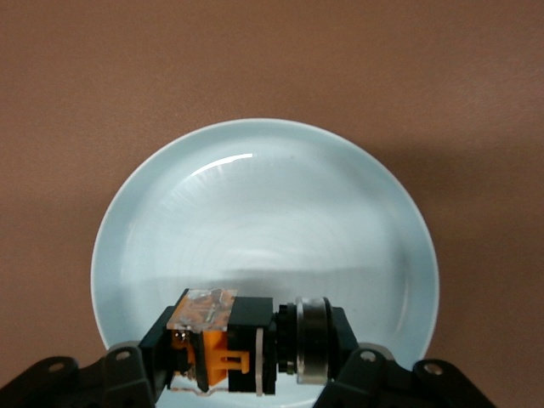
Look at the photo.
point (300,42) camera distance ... 0.17 metres.
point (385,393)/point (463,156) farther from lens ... Point (463,156).
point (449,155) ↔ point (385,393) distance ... 0.13 metres.
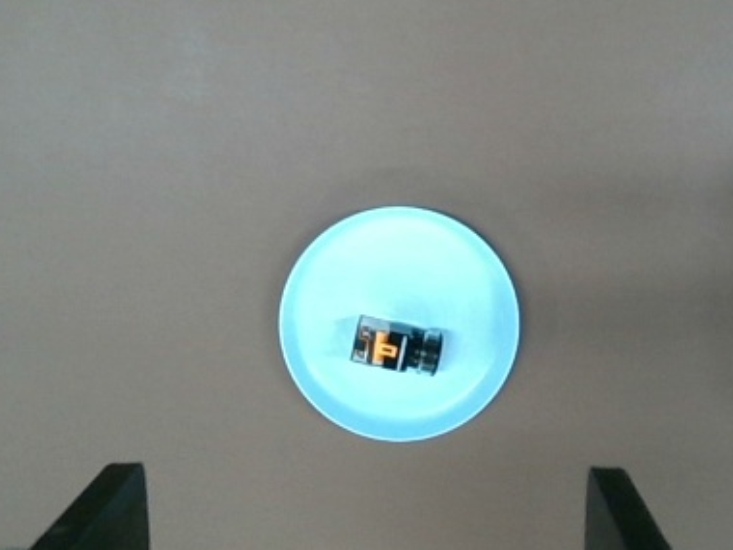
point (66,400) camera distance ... 0.63 metres.
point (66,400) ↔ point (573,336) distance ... 0.42 metres.
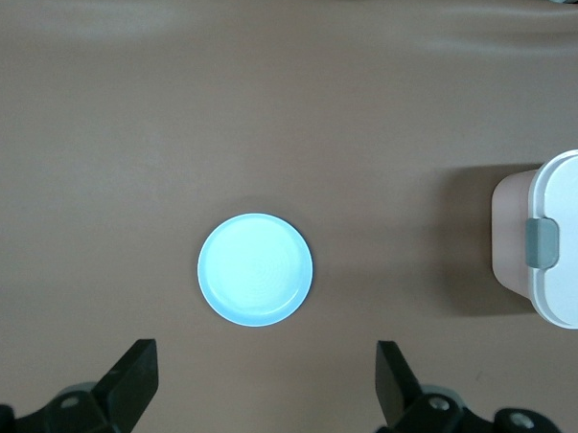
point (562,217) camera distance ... 0.48 metres.
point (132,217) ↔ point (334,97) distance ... 0.38 metres.
